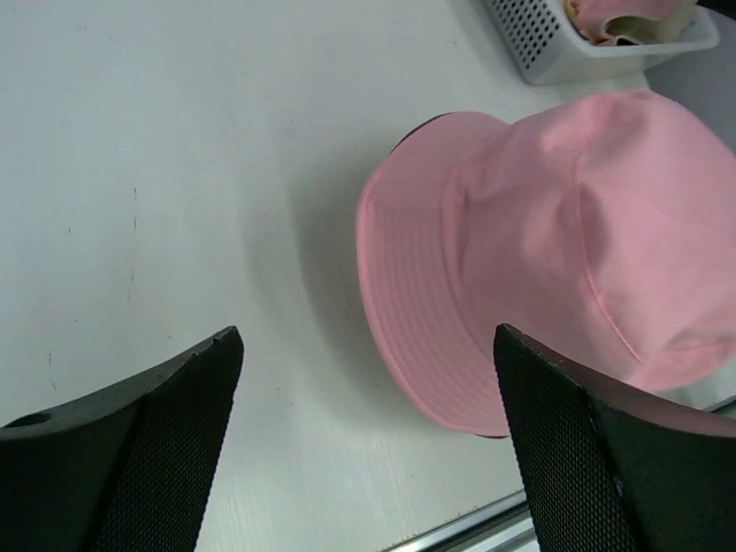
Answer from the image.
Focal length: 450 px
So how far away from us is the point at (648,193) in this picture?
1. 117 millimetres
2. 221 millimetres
2
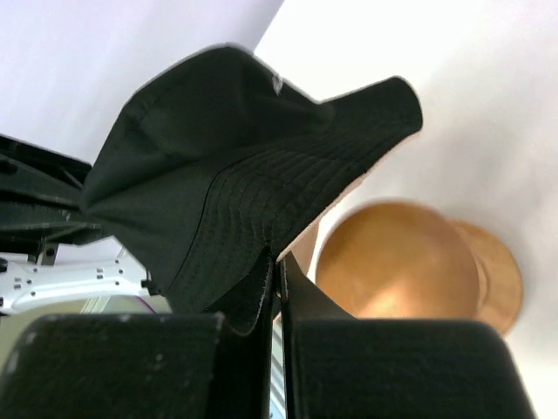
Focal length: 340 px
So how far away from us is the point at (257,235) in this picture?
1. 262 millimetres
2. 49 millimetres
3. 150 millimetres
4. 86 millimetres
3
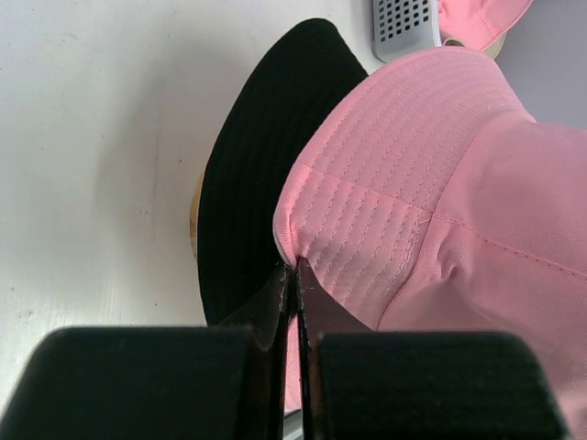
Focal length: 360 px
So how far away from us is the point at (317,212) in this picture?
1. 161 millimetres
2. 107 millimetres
1
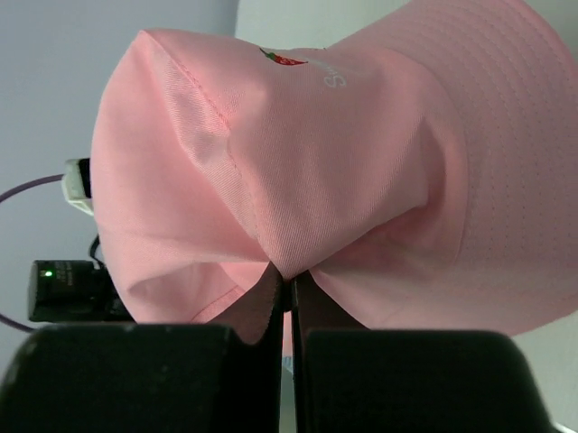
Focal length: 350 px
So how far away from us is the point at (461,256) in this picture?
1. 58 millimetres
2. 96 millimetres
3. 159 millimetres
3
